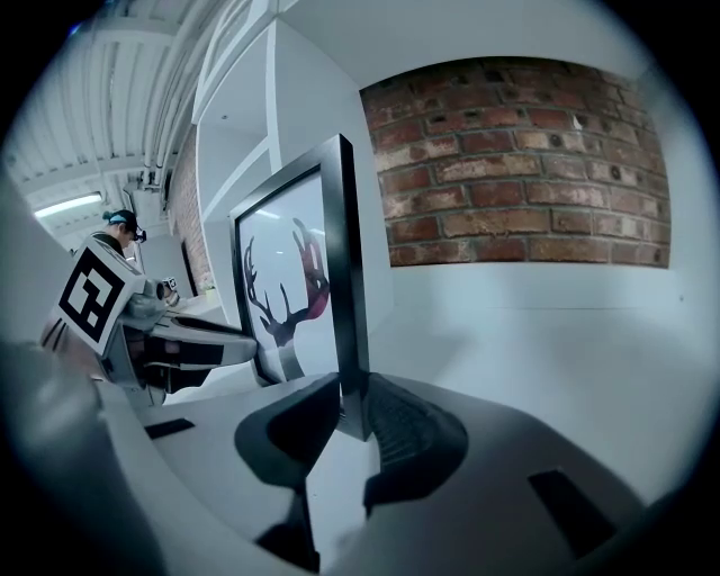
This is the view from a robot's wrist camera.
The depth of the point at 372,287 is 26.4cm.
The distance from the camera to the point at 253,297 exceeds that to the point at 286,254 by 3.5cm.
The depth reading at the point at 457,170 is 28.3cm.
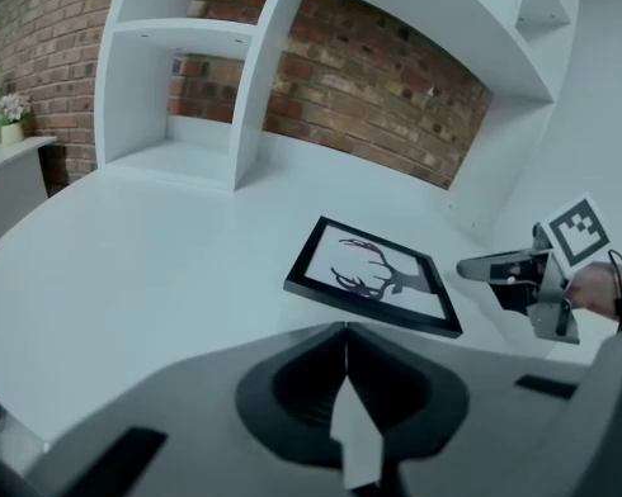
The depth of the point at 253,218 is 27.3cm.
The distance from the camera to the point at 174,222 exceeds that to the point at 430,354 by 16.3cm.
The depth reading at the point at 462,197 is 53.9cm.
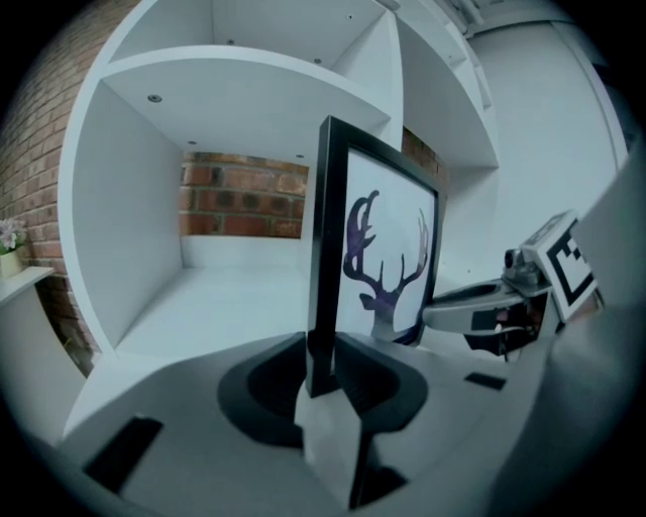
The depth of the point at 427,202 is 13.2cm.
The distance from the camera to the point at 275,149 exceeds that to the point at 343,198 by 12.2cm.
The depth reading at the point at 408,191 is 12.0cm.
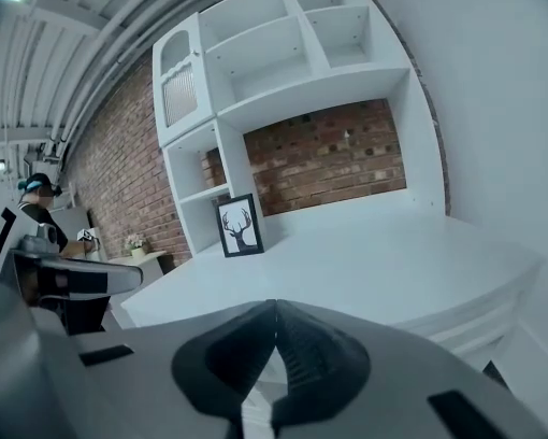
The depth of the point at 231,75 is 64.6cm.
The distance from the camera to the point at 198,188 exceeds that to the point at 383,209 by 12.3cm.
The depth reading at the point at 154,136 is 96.1cm.
